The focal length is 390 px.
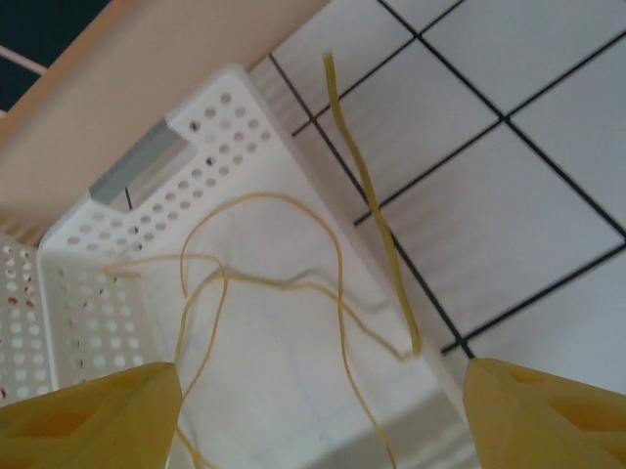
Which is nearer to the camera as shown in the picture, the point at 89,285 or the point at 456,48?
the point at 456,48

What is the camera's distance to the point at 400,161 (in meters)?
0.266

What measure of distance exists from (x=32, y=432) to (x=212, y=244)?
25.6 cm

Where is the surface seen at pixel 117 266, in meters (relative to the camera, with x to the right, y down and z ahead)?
(-0.166, 0.024, 0.327)

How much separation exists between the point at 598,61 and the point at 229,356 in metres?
0.303

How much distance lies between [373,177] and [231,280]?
5.23 inches

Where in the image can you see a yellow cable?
(376, 210)

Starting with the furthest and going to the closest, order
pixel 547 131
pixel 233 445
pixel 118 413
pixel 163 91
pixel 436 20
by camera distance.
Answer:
1. pixel 163 91
2. pixel 436 20
3. pixel 233 445
4. pixel 547 131
5. pixel 118 413

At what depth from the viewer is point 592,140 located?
0.709 feet

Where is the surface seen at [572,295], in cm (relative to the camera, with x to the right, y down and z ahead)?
(13.6, 3.0, 20.0)

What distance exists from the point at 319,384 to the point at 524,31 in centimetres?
26.7

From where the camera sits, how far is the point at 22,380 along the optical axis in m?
0.301

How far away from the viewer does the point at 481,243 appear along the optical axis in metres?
0.227

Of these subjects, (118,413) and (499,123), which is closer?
(118,413)

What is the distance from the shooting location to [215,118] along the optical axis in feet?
0.883

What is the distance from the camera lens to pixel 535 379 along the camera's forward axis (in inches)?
3.01

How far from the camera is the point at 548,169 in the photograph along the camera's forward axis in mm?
222

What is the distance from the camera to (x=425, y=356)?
0.727ft
